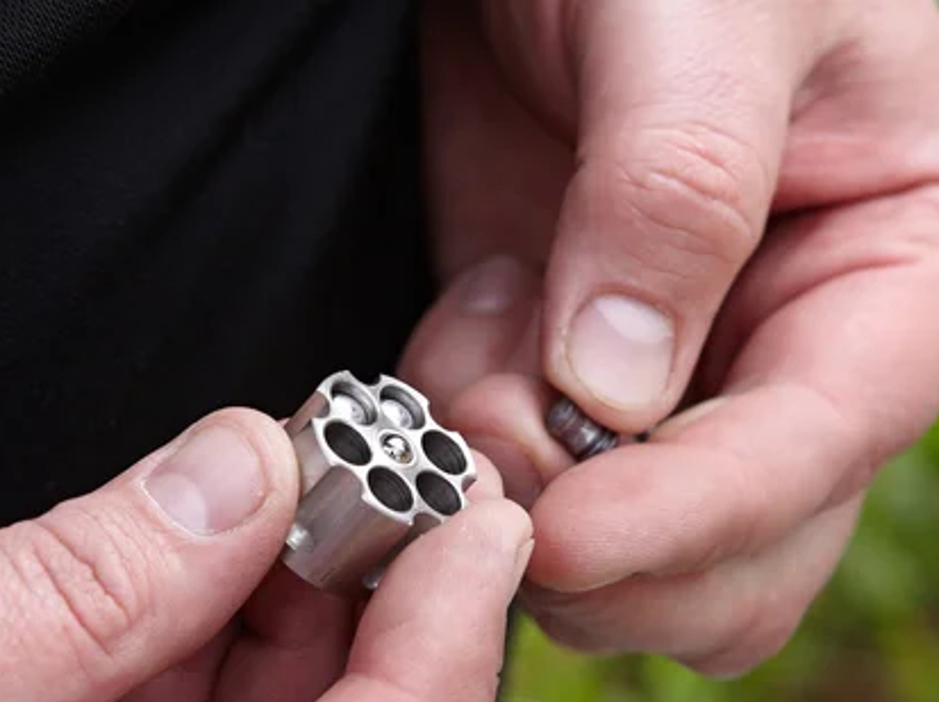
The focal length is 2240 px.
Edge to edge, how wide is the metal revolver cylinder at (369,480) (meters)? Approximately 0.023 m.
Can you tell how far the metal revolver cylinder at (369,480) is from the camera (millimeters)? Approximately 294 mm.
